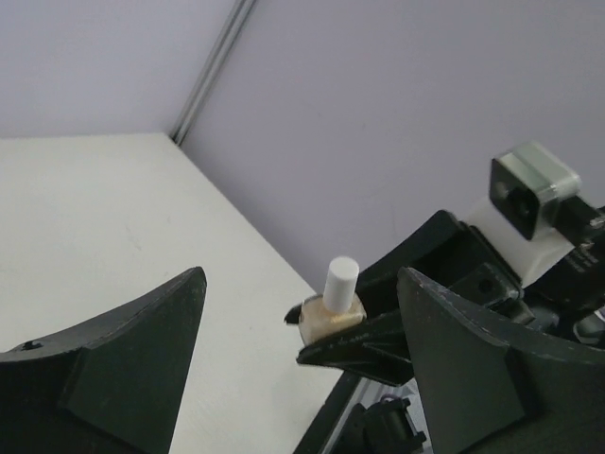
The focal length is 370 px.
Operator: depth of the bottle
In centimeters, please. Tell me briefly.
Robot: It's roughly 20.5 cm from the lens.
Operator: how far away is the white cap from the camera in this shot
In centimeters, please. Tell me briefly.
Robot: Close to 18.7 cm.
Operator: Give your best guess for how wide the white cap is. In centimeters, please. Tell me briefly.
Robot: That'd be about 1.4 cm.
